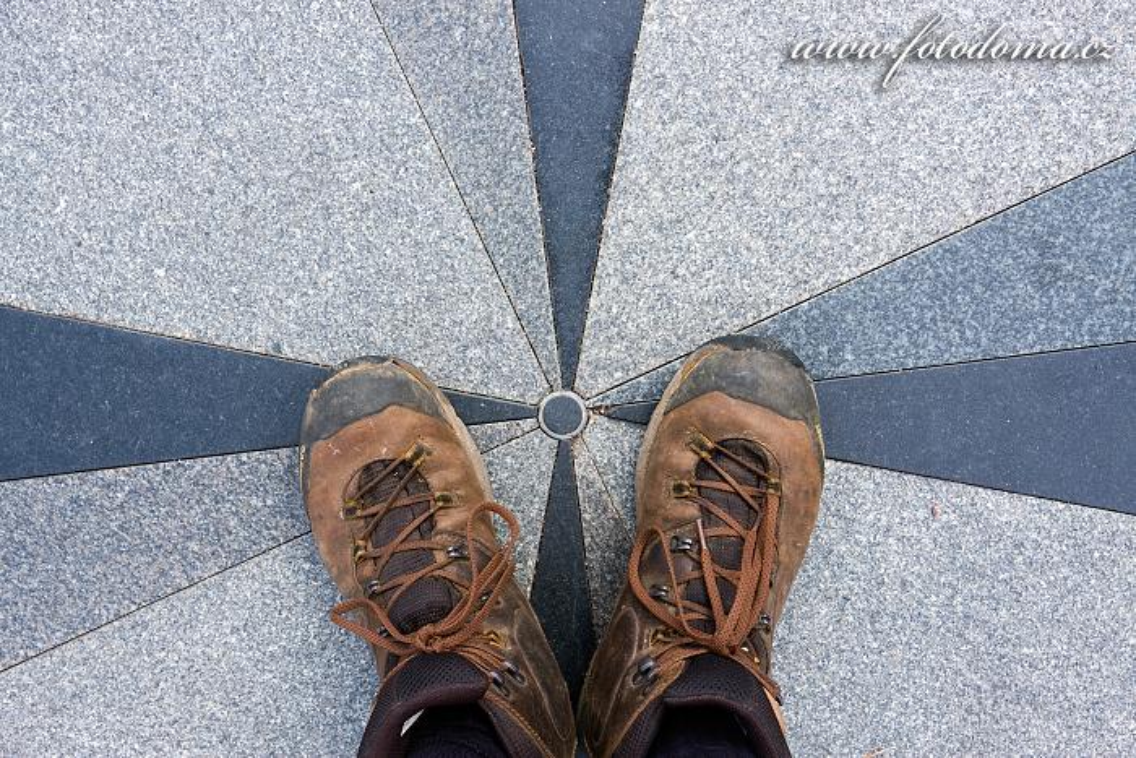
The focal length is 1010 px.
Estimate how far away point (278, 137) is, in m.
0.662
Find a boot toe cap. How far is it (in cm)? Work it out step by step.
Location: (748, 377)
Opposite edges: (684, 366), (812, 387)
Size in the image = sqrt((812 - 684)**2 + (387 - 366)**2) = 130 px
Actual size ~ 8.2 cm
Distance = focal length * actual size / size in the image = 1010 * 8.2 / 130 = 63.7 cm
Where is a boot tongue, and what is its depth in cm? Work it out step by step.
Location: (406, 562)
Opposite edges: (387, 461), (426, 624)
Size in the image = sqrt((426 - 387)**2 + (624 - 461)**2) = 168 px
Actual size ~ 10.2 cm
Distance = focal length * actual size / size in the image = 1010 * 10.2 / 168 = 61.3 cm
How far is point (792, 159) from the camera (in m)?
0.659
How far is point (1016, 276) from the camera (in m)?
0.658
